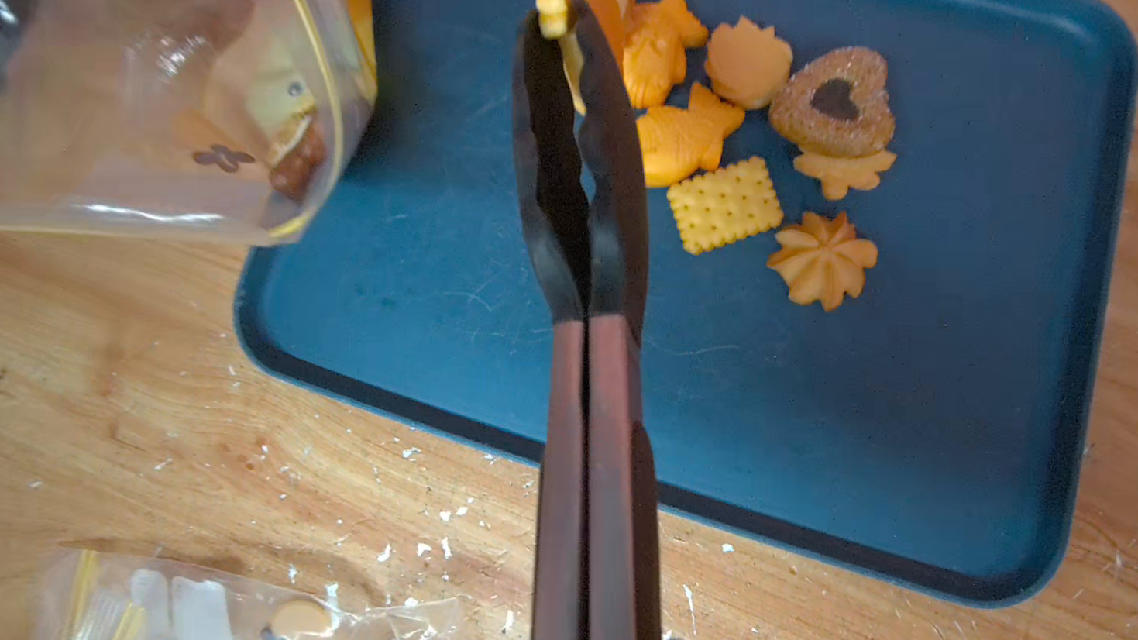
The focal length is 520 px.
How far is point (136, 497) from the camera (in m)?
0.254
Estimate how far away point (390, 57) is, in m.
0.275
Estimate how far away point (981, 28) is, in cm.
25.8
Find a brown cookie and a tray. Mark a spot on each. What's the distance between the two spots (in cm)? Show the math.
Brown cookie: at (829, 110), depth ≈ 22.9 cm
Tray: at (871, 433), depth ≈ 23.2 cm
Offset in the image plane ≈ 13.4 cm
Depth offset = 23.2 - 22.9 = 0.3 cm
Distance = sqrt(offset in the image plane^2 + depth offset^2) = sqrt(13.4^2 + 0.3^2) = 13.4 cm
